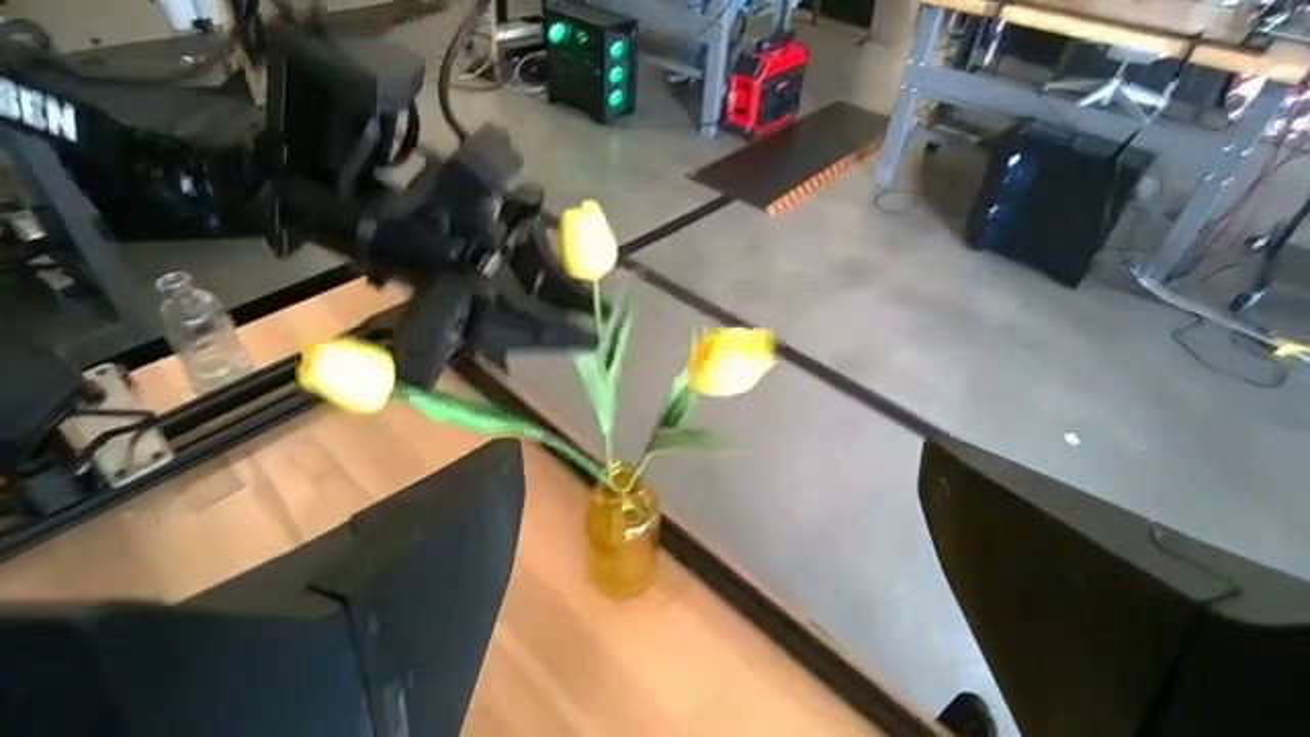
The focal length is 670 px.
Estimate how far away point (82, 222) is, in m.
1.578
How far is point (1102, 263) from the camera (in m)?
2.720
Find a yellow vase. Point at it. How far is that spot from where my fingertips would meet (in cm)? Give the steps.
Where the fingertips would meet: pixel (717, 479), depth ≈ 10.9 cm
Yellow vase: pixel (625, 502), depth ≈ 52.7 cm
Ahead = object depth - fingertip depth = 52.7 - 10.9 = 41.8 cm
Right of the fingertips ≈ -3.2 cm
Down from the fingertips ≈ 9.0 cm
Straight-line distance = √(ahead² + right² + down²) = √(41.8² + (-3.2)² + 9.0²) = 42.9 cm
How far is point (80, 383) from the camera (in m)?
0.566
